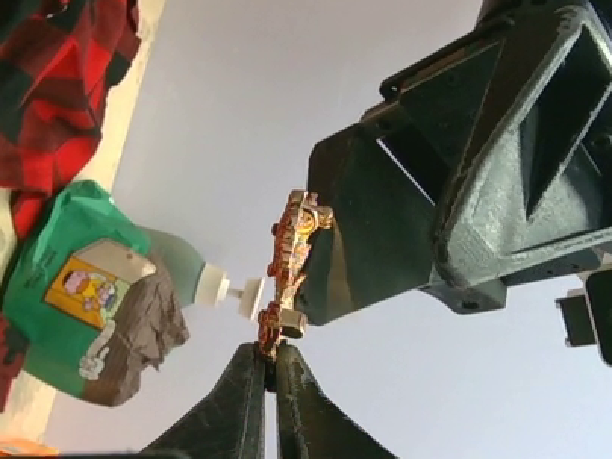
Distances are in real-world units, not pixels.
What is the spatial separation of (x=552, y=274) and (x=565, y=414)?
550 mm

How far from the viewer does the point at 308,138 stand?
2.400 ft

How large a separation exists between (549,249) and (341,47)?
2.062 feet

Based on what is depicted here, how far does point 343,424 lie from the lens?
0.295ft

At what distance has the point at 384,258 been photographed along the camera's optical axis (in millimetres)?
194

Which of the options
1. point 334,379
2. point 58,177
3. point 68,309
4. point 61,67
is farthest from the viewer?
point 334,379

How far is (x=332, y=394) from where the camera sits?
27.49 inches

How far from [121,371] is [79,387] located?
0.154 ft

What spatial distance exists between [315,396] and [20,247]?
458 millimetres

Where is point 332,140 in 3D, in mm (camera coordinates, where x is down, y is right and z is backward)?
(-30, 9, -207)

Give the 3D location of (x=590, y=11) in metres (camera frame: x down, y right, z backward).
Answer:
(-0.057, 0.074, -0.165)

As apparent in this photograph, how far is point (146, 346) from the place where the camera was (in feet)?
1.63

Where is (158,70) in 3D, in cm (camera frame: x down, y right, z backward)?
(-19.1, -17.9, -72.9)

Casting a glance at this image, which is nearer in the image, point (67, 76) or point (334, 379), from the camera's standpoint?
point (67, 76)

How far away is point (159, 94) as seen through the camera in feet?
2.39

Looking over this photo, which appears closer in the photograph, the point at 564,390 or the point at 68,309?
the point at 68,309

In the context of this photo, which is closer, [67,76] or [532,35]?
[532,35]

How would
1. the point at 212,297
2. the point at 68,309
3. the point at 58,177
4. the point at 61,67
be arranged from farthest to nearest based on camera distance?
1. the point at 212,297
2. the point at 58,177
3. the point at 68,309
4. the point at 61,67

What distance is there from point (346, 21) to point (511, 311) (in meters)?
0.40

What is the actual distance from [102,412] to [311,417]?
0.68 meters

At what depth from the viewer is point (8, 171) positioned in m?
0.42

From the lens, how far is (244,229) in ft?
2.36

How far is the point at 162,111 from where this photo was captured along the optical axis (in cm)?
72.6
